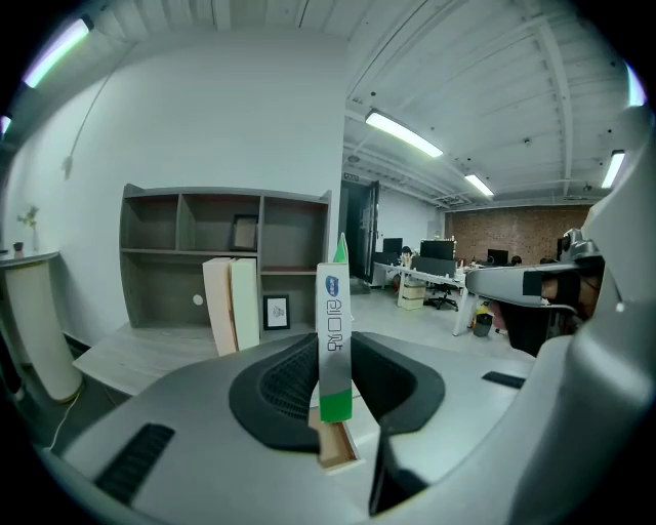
Distance of the spot at x=422, y=328 from the lens?
Answer: approx. 6.4ft
Estimate depth: the packet located at x=333, y=326.
Answer: approx. 0.3ft
The spot at x=388, y=321: more than 6ft from the lens or not? Answer yes or no.
Answer: yes
From this vantage point, how far off is the spot at x=286, y=272?
Answer: approx. 1.8ft
In this picture, how far from the camera is the spot at x=337, y=300?
Answer: approx. 0.4ft
